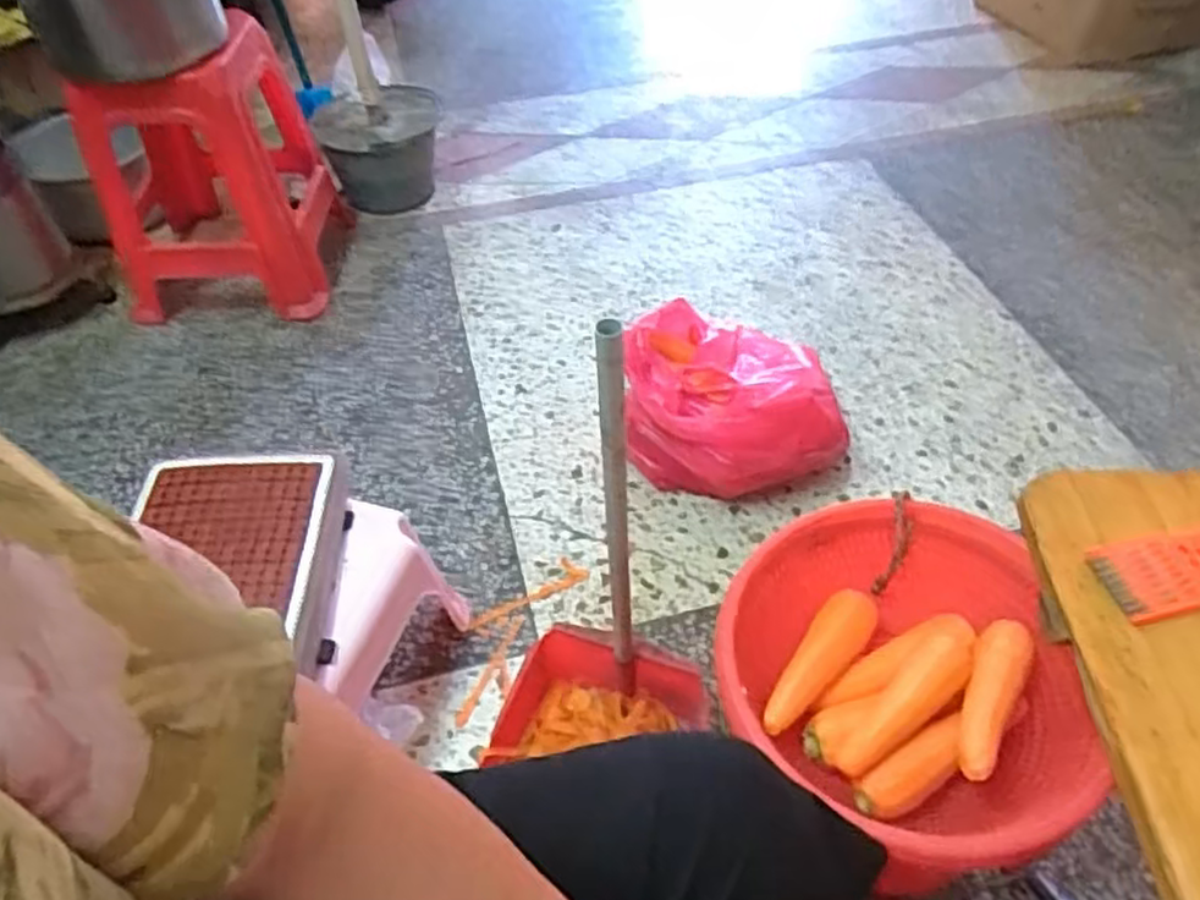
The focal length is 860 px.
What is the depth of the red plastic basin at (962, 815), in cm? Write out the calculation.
Edge pixels: (820, 507), (973, 873)
Physical size ≈ 38.0 cm
Size in pixels = sqrt((973 - 820)^2 + (873 - 507)^2) = 397 px
Distance from the camera = focal length * physical size / size in pixels = 860 * 38.0 / 397 = 82.3 cm
